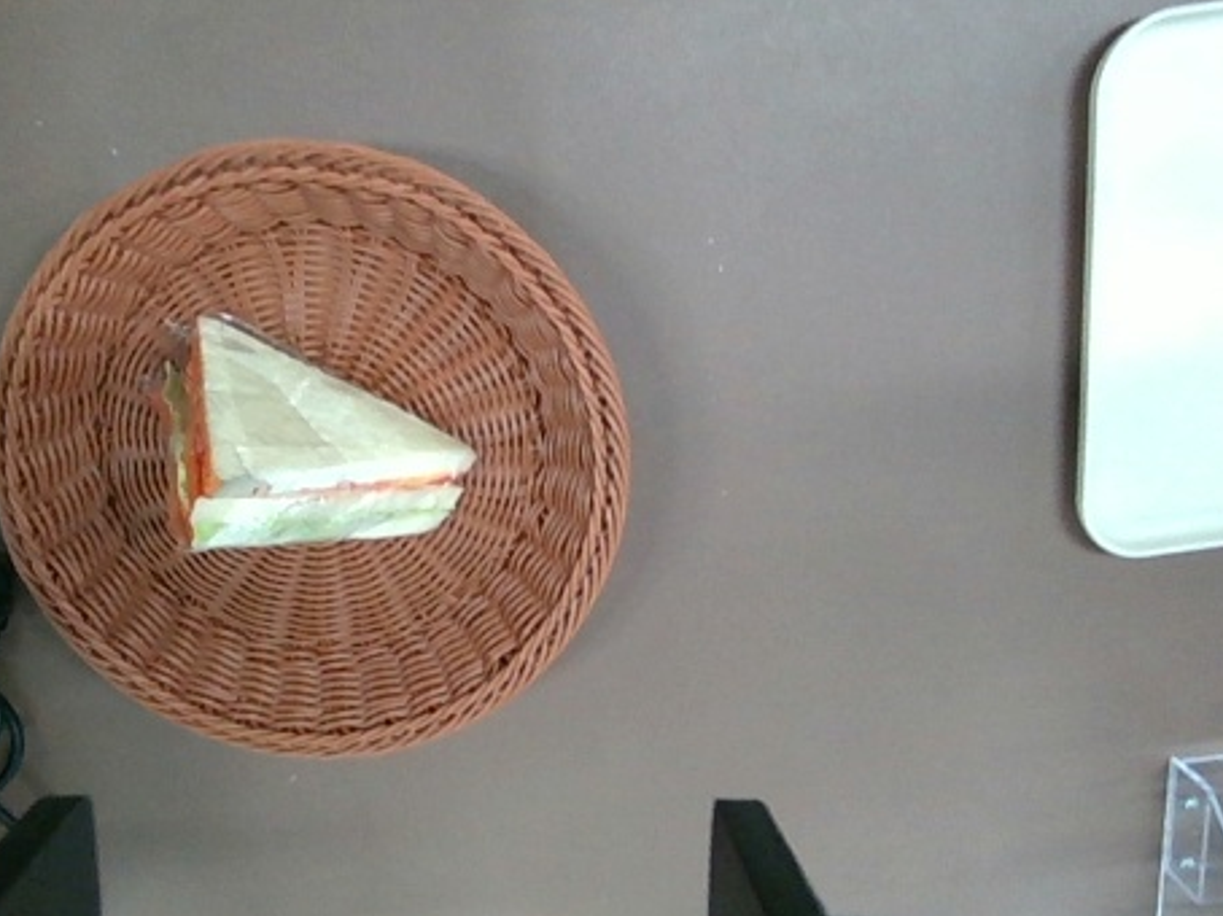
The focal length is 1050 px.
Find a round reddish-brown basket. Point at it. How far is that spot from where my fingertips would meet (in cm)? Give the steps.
Where the fingertips would meet: at (411, 814), depth ≈ 16.3 cm
Round reddish-brown basket: at (340, 647), depth ≈ 54.8 cm
Forward = object depth − fingertip depth = 54.8 − 16.3 = 38.5 cm
Right of the fingertips ≈ -6.6 cm
Down from the fingertips ≈ 3.6 cm
Straight-line distance = √(forward² + right² + down²) = √(38.5² + (-6.6)² + 3.6²) = 39.2 cm
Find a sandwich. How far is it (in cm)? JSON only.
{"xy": [286, 453], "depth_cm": 42.4}
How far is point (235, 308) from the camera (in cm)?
49.7
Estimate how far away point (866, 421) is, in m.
0.531
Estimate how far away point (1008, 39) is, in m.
0.478
